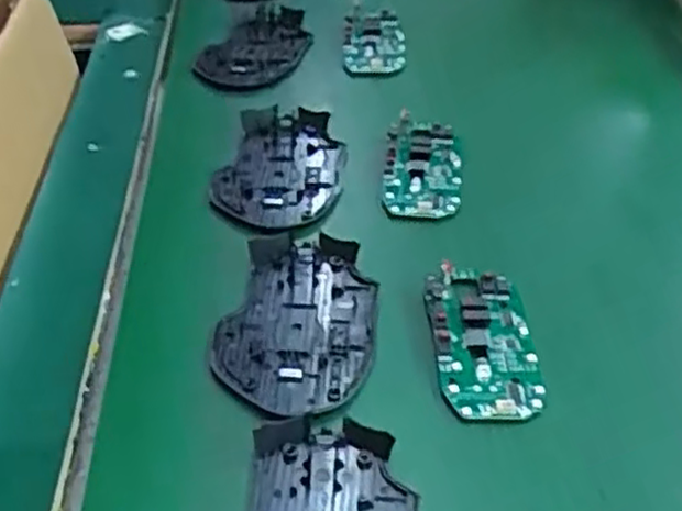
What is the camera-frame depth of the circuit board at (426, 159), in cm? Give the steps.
Opposite edges: (404, 110), (404, 219)
True size across the line of sight ≈ 6.6 cm
Size in pixels = 219 - 110 = 109 px
Focal length ≈ 810 px
Distance = focal length × true size / size in pixels = 810 × 6.6 / 109 = 49.0 cm
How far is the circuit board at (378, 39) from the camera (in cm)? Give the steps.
Opposite edges: (381, 9), (381, 76)
True size across the line of sight ≈ 5.0 cm
Size in pixels = 76 - 9 = 67 px
Distance = focal length × true size / size in pixels = 810 × 5.0 / 67 = 60.4 cm
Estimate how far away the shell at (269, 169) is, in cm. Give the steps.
Opposite edges: (212, 173), (342, 172)
True size across the line of sight ≈ 7.9 cm
Size in pixels = √((342 - 212)² + (173 - 172)²) = 130 px
Distance = focal length × true size / size in pixels = 810 × 7.9 / 130 = 49.2 cm
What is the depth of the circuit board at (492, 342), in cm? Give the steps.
Opposite edges: (470, 270), (497, 422)
True size across the line of sight ≈ 7.3 cm
Size in pixels = √((497 - 470)² + (422 - 270)²) = 154 px
Distance = focal length × true size / size in pixels = 810 × 7.3 / 154 = 38.4 cm
